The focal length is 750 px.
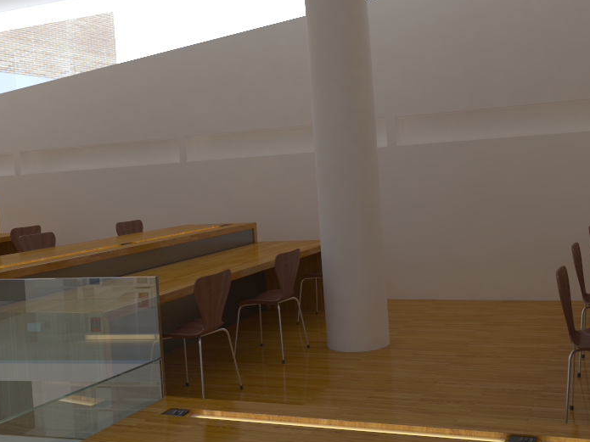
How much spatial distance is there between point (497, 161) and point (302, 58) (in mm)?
2050

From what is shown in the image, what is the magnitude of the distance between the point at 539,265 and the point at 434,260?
0.89 m

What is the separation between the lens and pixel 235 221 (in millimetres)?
7442

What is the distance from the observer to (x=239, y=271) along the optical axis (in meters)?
4.84

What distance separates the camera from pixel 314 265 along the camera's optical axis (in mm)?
6565

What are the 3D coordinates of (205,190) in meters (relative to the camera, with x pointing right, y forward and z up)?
(-0.90, 7.56, 0.31)

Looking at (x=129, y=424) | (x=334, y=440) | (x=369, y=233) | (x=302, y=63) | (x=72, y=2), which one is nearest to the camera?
(x=334, y=440)

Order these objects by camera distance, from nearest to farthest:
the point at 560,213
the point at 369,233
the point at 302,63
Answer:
the point at 369,233, the point at 560,213, the point at 302,63

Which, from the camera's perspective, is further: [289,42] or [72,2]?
[72,2]

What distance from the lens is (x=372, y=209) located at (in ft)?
16.4

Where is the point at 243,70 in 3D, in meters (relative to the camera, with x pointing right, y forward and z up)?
(-0.50, 7.27, 1.46)

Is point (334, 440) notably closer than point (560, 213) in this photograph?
Yes

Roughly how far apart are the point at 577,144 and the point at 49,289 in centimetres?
436

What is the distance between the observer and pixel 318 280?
656 centimetres

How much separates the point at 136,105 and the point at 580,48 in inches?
172

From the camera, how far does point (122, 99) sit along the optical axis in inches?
310

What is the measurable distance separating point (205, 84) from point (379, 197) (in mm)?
3051

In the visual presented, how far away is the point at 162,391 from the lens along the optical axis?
3.48 m

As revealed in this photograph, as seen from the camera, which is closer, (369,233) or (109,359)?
(109,359)

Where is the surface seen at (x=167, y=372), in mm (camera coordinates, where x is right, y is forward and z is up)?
(-800, 4798, -952)

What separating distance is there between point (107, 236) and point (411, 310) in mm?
3543

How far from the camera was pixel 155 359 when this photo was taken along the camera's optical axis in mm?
3489

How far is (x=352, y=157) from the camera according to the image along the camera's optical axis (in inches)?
194
